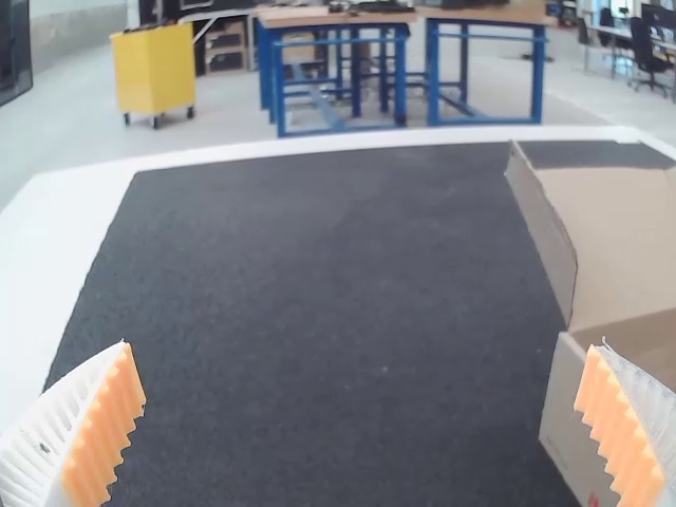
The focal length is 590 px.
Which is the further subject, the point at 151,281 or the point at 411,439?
the point at 151,281

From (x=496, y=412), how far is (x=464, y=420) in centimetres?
2.6

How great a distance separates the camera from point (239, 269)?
607mm

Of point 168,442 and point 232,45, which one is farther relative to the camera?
point 232,45

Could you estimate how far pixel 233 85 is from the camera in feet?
20.984

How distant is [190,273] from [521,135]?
764 mm

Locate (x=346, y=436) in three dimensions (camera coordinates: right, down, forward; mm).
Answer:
(-12, 118, 384)

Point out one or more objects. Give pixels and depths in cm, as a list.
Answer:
- desk (42, 243): 68.3 cm
- bare concrete floor (63, 127): 514.7 cm
- yellow wheeled cart (154, 68): 445.2 cm

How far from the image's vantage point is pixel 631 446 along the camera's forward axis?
0.316 ft

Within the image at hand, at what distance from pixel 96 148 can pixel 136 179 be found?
3.934 metres

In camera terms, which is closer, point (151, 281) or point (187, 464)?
point (187, 464)

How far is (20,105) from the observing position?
22.216 ft

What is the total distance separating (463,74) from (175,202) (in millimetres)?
4109

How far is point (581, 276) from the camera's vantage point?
34.9 centimetres

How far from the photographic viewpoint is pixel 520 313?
523mm

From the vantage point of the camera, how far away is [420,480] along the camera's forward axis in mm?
345

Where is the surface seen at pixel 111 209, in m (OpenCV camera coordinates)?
(-0.373, -0.080, 0.785)

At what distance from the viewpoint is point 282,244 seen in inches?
26.05
